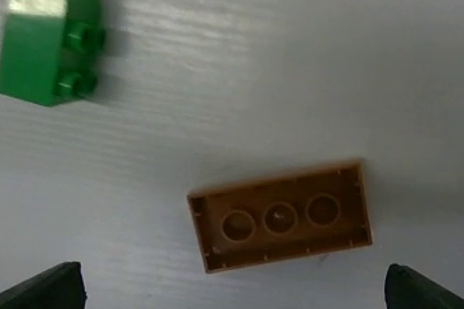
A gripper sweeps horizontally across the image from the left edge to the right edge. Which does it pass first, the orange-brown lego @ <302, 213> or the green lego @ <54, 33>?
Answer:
The green lego.
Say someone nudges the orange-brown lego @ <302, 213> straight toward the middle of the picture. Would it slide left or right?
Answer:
Left.
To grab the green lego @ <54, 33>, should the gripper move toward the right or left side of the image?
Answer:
Left.
